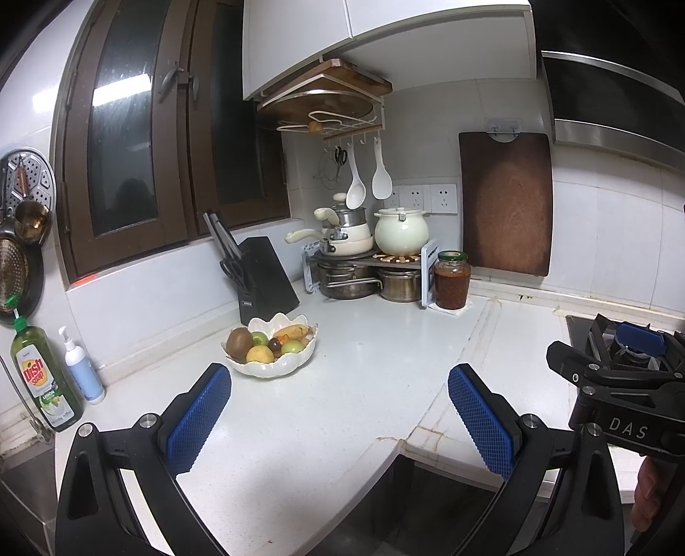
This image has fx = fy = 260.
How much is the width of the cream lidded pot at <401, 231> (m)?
0.155 m
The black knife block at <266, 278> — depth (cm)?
66.8 cm
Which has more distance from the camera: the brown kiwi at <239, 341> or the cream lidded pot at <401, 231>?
the cream lidded pot
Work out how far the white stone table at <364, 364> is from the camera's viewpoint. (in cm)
49.6 cm
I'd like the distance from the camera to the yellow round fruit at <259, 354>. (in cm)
45.6 cm
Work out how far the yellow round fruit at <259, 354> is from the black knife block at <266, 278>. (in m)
0.262 m
